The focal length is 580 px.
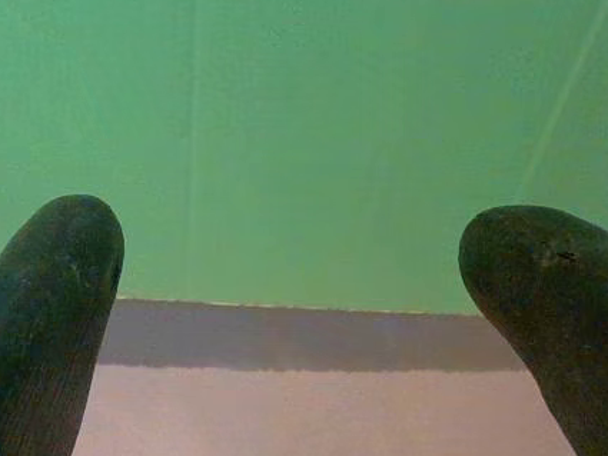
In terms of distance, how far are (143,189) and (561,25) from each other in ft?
0.49

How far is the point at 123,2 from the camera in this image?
0.17 m

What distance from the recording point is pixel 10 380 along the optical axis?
5.8 cm

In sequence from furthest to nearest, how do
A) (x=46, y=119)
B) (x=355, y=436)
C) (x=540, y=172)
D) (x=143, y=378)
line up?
(x=355, y=436)
(x=143, y=378)
(x=540, y=172)
(x=46, y=119)

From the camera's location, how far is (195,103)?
19.1cm

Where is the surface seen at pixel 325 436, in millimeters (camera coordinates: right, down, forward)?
(12, 123, 349)

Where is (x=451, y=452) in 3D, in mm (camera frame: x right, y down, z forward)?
(89, 137, 367)

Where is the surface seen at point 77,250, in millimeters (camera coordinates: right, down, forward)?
(-31, 3, 77)

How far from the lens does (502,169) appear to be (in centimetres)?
21.6

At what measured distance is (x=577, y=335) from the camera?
0.257 ft

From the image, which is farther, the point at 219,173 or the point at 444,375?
the point at 444,375

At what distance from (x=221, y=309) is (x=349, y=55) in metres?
0.14

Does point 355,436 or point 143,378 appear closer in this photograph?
point 143,378

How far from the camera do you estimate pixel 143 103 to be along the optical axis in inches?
7.46

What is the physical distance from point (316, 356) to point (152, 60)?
0.18 metres

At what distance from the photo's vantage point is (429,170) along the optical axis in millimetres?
214

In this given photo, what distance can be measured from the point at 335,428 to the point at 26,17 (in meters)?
0.27

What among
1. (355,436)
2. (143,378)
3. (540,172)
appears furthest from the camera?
(355,436)

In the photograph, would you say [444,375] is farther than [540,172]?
Yes

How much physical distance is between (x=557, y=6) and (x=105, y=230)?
15.8 centimetres

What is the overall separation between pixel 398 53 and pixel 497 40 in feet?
0.10

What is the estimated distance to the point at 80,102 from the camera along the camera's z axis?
18.8cm

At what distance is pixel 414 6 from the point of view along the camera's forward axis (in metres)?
0.18
